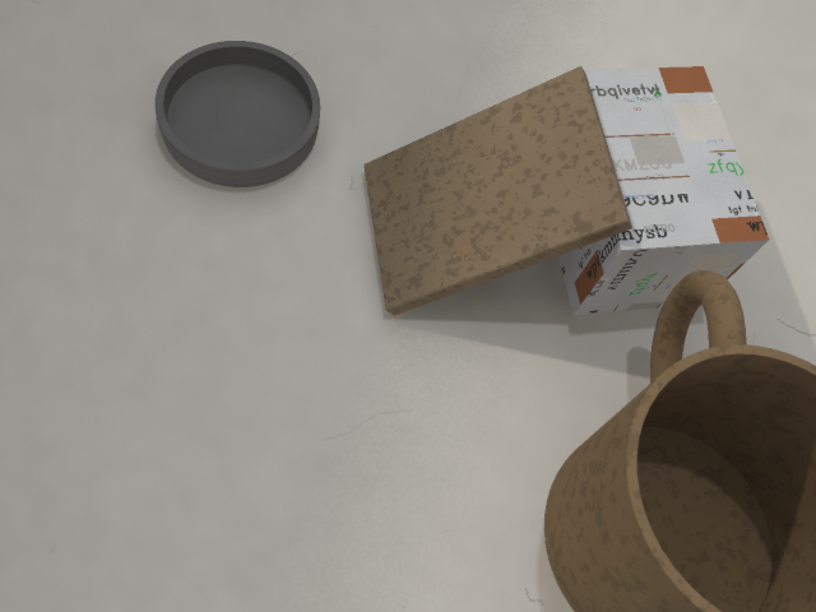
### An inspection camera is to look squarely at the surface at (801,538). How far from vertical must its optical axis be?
about 90 deg

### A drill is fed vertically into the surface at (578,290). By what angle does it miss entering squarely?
about 90 deg

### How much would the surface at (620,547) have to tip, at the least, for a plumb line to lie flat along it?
about 0 deg

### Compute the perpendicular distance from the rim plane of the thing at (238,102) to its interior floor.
about 0.9 centimetres

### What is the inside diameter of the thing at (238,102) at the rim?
about 5.4 centimetres

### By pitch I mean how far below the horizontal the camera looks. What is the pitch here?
about 63 deg

